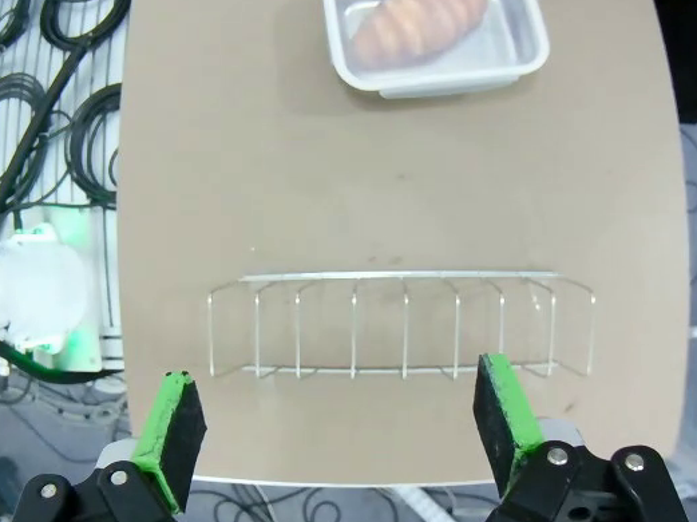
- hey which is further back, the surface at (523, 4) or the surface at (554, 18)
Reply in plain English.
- Between the surface at (523, 4) and the surface at (554, 18), the object deeper in the scene is the surface at (554, 18).
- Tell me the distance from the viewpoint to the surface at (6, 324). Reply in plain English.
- The surface at (6, 324) lies at roughly 19.1 in from the camera.
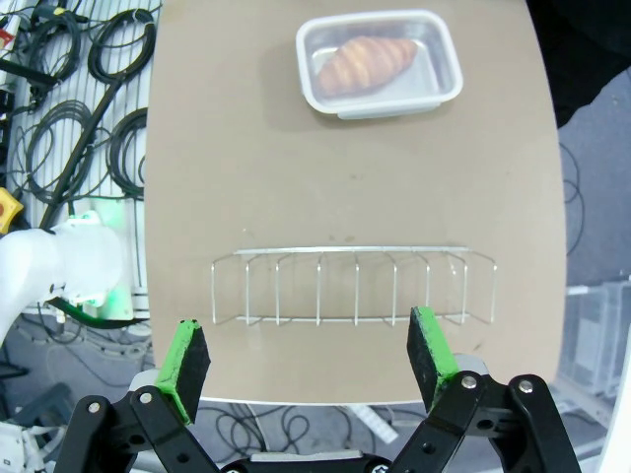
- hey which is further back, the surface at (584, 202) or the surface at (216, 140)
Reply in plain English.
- Between the surface at (584, 202) and the surface at (216, 140), the object deeper in the scene is the surface at (584, 202).
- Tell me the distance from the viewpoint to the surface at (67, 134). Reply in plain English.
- The surface at (67, 134) lies at roughly 24.7 in from the camera.
